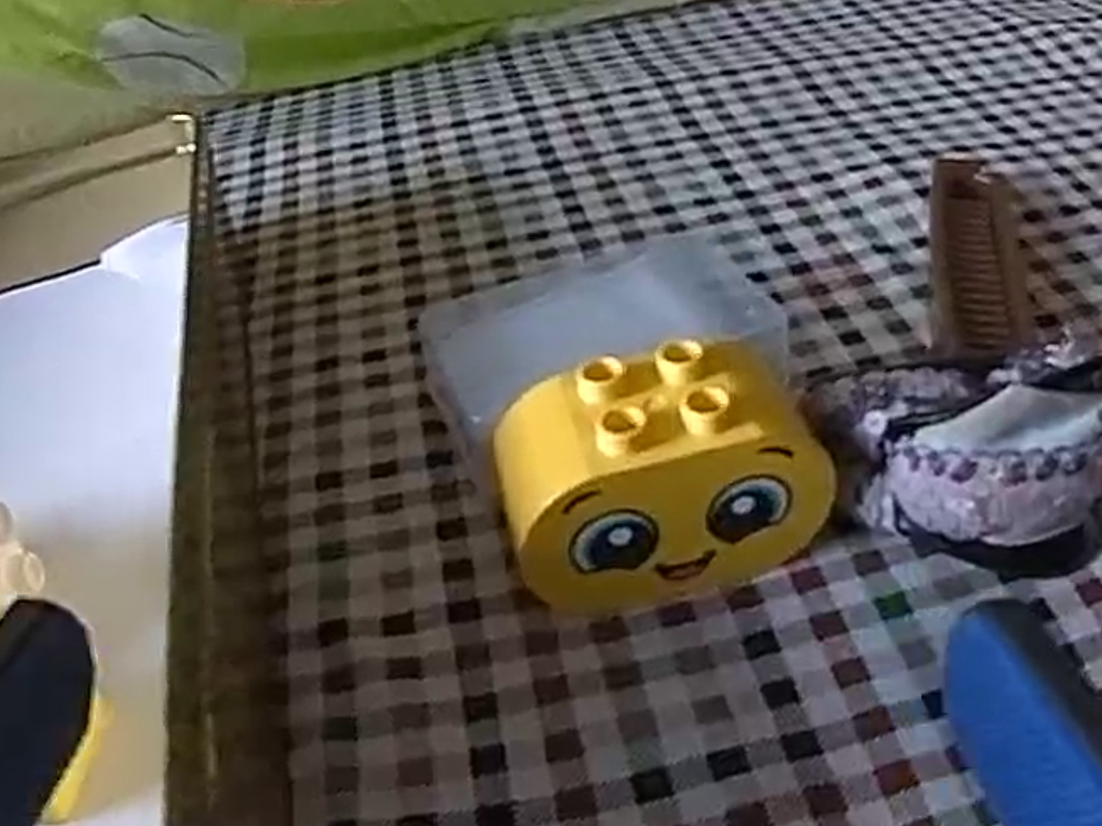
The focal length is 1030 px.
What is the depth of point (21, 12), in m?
0.396
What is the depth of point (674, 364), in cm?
19.5
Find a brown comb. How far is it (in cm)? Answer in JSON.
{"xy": [979, 282], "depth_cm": 24.8}
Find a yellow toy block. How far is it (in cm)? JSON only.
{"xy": [670, 473], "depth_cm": 18.1}
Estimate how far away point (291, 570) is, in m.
0.220
